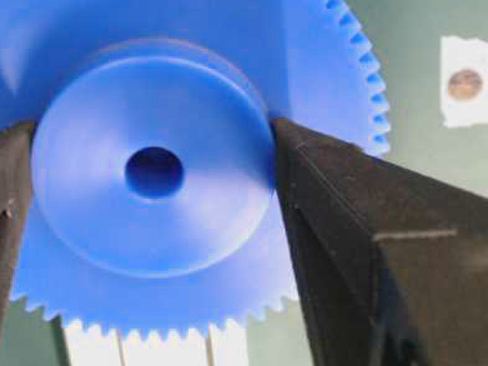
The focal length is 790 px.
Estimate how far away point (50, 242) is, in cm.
16.8
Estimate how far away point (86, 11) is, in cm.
16.0
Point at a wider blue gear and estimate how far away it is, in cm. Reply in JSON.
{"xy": [154, 39], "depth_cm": 16.1}
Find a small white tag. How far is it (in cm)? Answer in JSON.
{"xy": [467, 59], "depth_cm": 26.6}
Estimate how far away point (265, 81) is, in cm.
16.4
